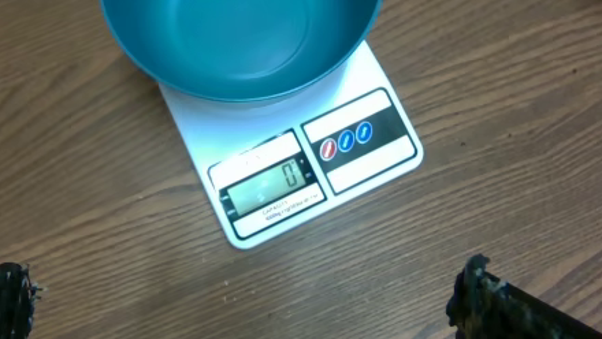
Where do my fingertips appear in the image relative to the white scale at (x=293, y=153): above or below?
below
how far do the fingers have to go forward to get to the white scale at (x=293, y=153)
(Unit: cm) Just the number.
20.4
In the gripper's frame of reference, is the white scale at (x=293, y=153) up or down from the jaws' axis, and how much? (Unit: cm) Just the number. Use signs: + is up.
-7.9
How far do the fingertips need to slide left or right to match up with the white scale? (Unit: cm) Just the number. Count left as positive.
-3.2
